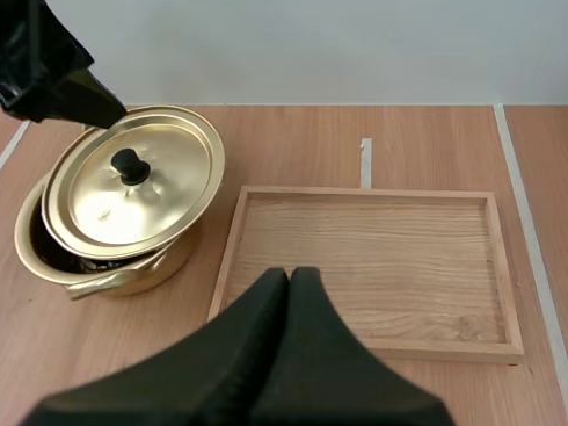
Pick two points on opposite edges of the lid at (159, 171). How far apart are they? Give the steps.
Real size ≈ 16.9 cm
Edges: (46, 223), (221, 144)
Apparent size = √((221 − 46)² + (223 − 144)²) = 192 px
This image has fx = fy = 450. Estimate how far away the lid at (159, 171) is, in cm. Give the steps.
Depth = focal length × real size / apparent size = 450 × 16.9 / 192 = 39.6 cm
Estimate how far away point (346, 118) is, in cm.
56.4
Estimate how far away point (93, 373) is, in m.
0.38
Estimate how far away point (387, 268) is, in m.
0.42
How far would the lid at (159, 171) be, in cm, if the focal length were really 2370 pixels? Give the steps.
Depth = focal length × real size / apparent size = 2370 × 16.9 / 192 = 208.6 cm
